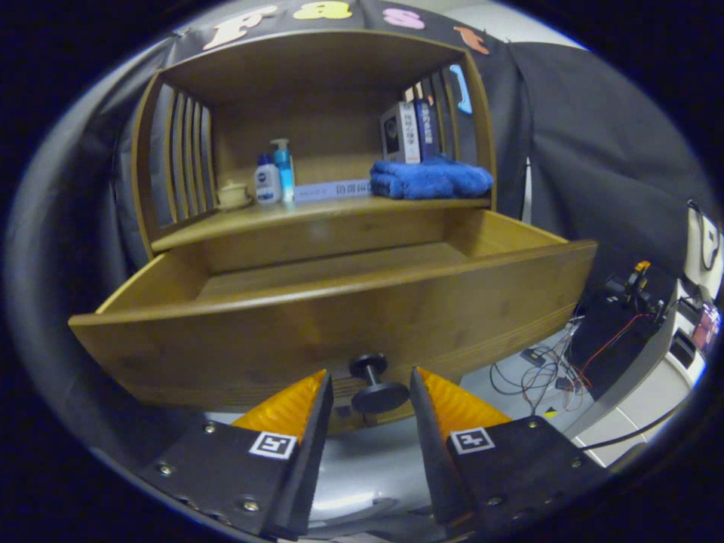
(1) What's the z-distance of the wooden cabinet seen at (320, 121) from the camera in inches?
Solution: 20.9
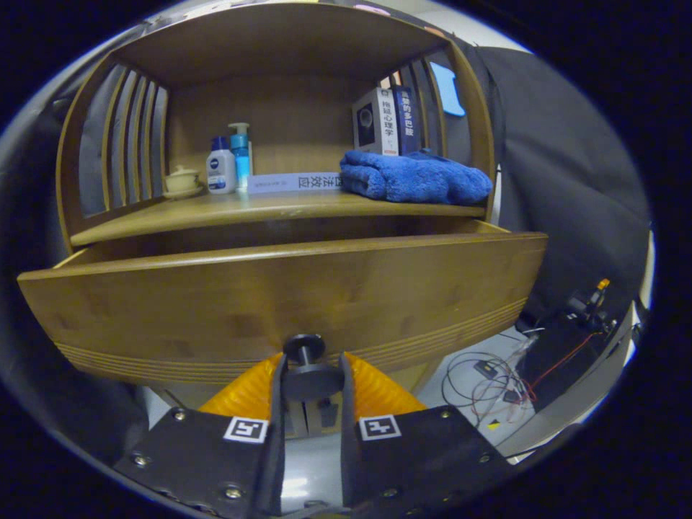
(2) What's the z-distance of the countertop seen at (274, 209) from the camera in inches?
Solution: 8.2
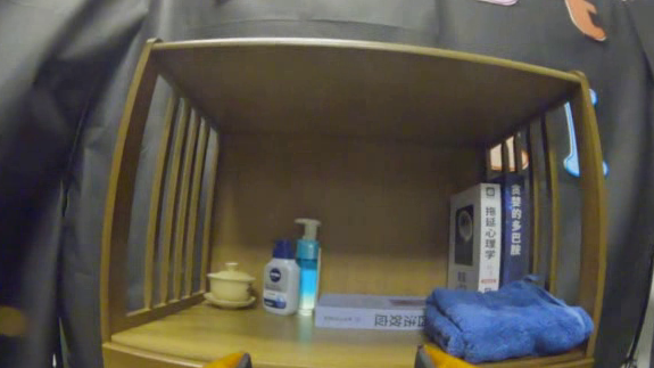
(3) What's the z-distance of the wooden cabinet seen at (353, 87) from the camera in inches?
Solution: 19.8
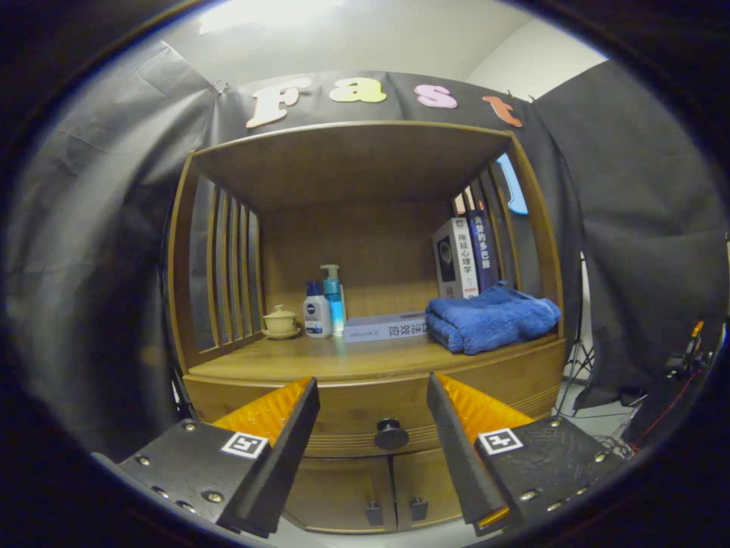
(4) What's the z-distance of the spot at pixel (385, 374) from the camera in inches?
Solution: 10.1
